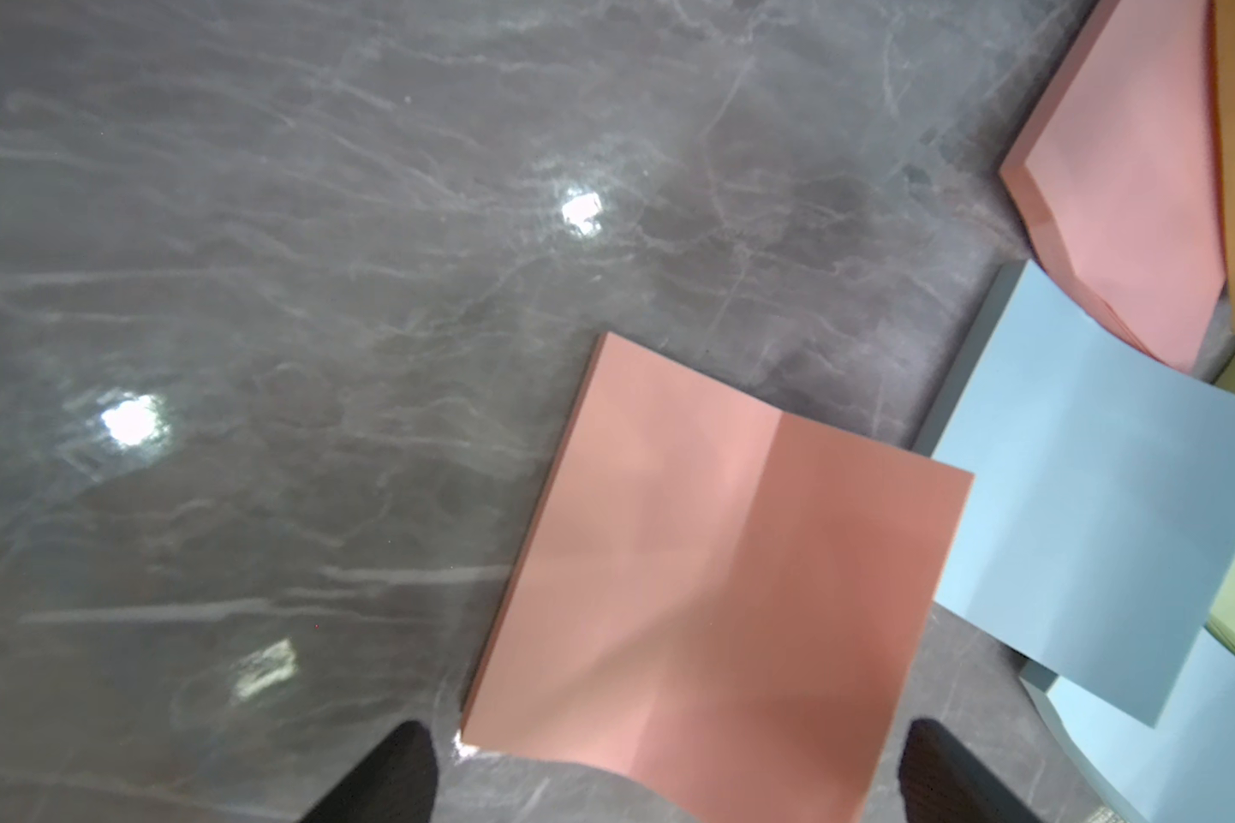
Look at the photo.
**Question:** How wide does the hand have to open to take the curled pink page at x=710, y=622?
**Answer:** 2.8 inches

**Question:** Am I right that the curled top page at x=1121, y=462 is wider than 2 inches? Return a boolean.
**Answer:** true

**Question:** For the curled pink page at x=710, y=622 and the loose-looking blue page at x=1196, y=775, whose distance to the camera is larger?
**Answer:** the loose-looking blue page

